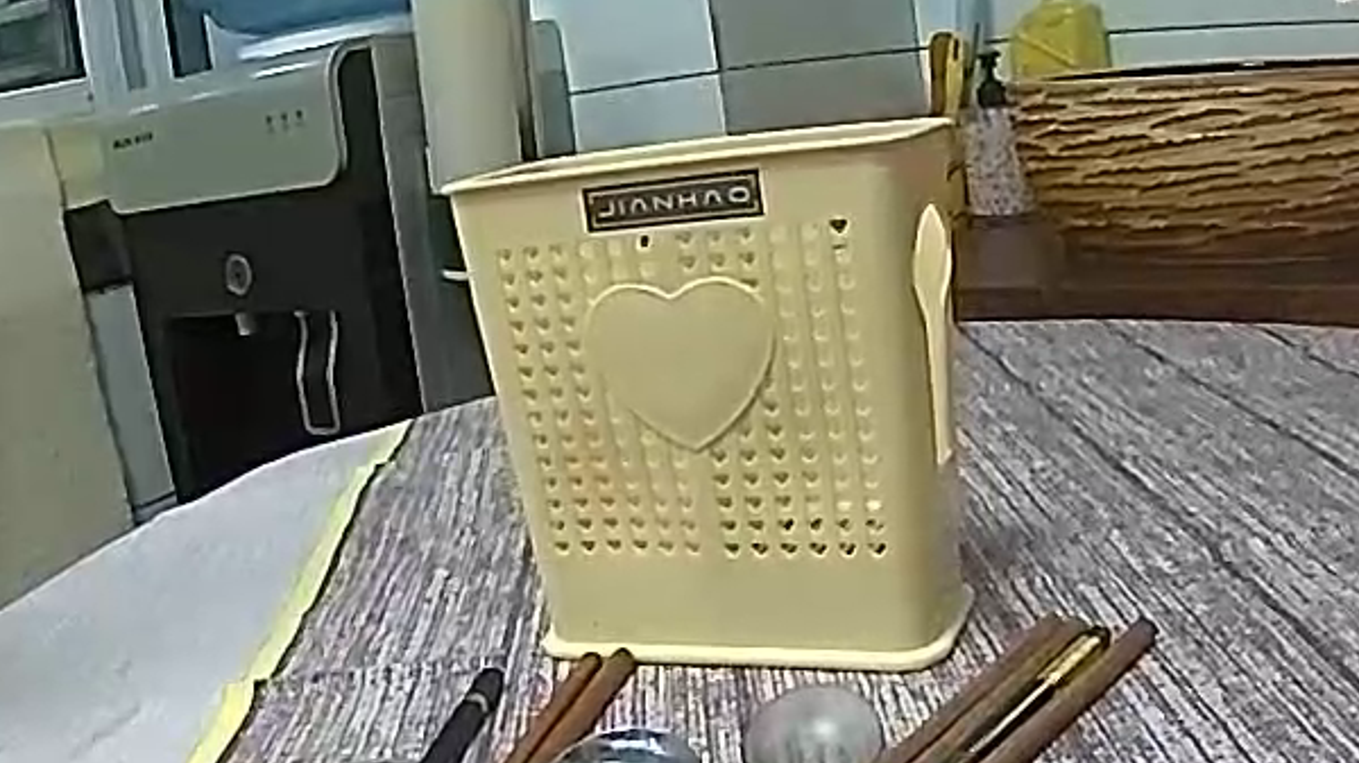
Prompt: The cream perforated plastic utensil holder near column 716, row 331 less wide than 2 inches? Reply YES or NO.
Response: NO

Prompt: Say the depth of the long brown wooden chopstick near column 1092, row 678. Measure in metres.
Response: 0.376 metres or so.

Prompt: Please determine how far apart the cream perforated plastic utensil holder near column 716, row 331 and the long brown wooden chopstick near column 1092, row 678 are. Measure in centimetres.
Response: Estimated: 14.2 centimetres.

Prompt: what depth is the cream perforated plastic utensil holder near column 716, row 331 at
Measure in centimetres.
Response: Roughly 38.6 centimetres.

